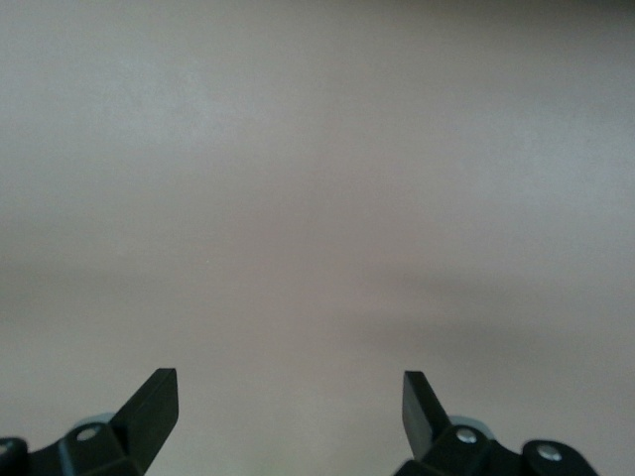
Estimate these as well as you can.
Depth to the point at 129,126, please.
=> 55.3 cm.
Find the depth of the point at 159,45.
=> 53.3 cm.
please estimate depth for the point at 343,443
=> 63.2 cm.
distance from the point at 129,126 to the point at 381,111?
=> 36.4 cm.
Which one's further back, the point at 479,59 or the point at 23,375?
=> The point at 23,375.
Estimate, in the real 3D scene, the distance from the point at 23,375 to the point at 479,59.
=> 85.5 cm.
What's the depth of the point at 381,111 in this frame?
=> 54.2 cm.
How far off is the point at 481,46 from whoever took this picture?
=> 52.5 cm.
